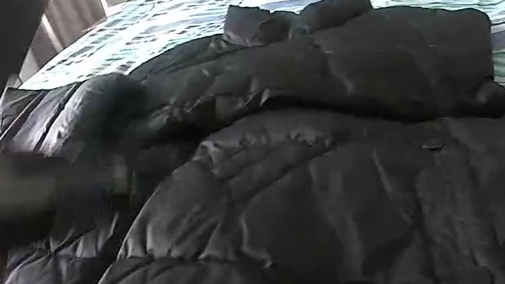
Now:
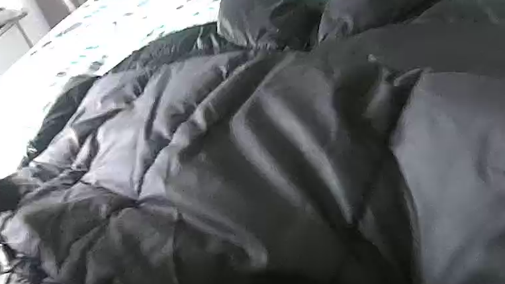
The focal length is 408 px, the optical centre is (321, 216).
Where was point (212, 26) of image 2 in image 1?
[219, 36]
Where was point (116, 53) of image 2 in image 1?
[140, 58]
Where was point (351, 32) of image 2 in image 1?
[308, 32]
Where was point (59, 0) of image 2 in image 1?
[47, 37]
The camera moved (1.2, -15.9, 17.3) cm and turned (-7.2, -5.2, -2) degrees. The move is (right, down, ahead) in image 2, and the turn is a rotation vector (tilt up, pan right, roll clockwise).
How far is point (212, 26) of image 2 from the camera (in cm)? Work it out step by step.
Same point in image 1: (219, 36)
Lens distortion: too large to triangulate
Depth by eye ≈ 35.6 cm
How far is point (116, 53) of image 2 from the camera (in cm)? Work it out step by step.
Same point in image 1: (140, 58)
Lens distortion: too large to triangulate
Depth by eye ≈ 47.1 cm
